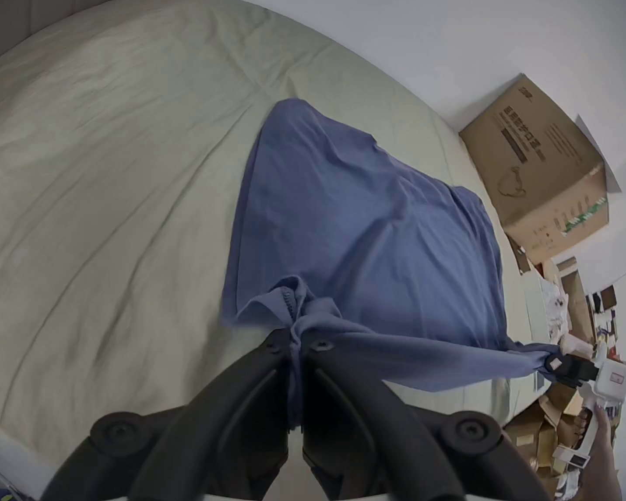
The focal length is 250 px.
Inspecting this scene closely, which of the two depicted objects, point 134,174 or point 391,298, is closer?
point 134,174

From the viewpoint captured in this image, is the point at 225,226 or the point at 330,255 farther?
the point at 330,255

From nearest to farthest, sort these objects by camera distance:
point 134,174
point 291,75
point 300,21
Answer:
point 134,174 → point 291,75 → point 300,21

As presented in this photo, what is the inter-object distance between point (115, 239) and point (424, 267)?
0.369 meters

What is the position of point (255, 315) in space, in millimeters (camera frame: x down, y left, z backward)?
(55, 47, -201)

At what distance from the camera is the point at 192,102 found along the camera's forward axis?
0.262 metres

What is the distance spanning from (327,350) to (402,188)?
1.122 ft

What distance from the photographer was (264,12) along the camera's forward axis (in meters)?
0.575

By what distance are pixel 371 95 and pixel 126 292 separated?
68.8 centimetres

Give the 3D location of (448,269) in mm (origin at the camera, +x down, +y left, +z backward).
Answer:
(35, -219, -369)

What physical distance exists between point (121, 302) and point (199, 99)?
0.273 metres

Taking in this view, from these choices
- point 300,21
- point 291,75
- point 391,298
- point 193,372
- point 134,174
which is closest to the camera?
point 193,372

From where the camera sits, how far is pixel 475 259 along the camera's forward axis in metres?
0.460

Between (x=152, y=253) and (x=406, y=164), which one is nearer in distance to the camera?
(x=152, y=253)

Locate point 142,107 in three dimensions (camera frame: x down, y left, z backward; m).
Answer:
(-0.173, 0.208, -0.221)

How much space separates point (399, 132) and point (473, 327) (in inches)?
18.31

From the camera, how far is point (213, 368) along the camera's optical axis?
0.574 feet

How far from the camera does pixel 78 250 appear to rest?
0.145 m

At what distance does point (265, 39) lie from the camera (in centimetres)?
45.1

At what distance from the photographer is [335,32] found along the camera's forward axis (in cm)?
70.5

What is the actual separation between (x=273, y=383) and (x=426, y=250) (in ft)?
1.099

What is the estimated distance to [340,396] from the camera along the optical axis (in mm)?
68

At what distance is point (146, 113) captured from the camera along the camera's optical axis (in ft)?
0.726
